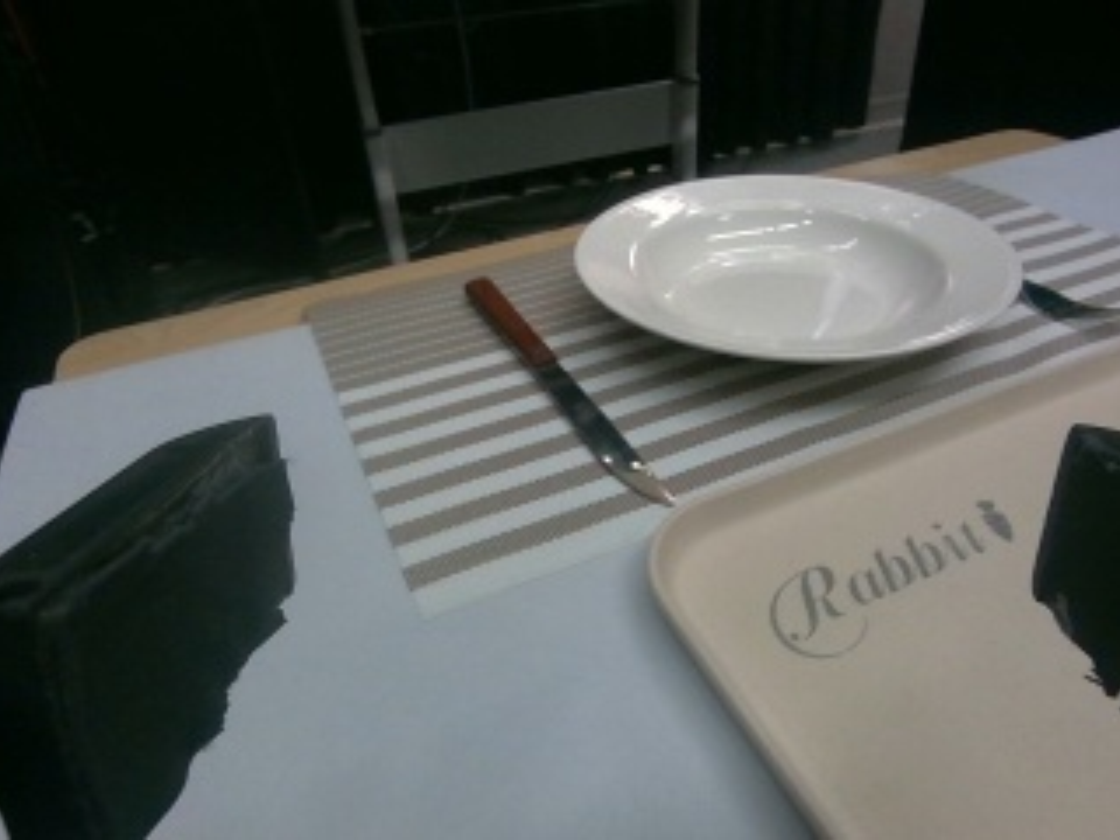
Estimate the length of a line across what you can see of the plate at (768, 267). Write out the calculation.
Real size ≈ 20.6 cm
Opposite edges: (579, 267), (1020, 267)
Apparent size = 1020 − 579 = 441 px
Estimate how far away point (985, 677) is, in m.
0.215
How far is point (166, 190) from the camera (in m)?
1.644
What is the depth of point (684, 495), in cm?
28.8
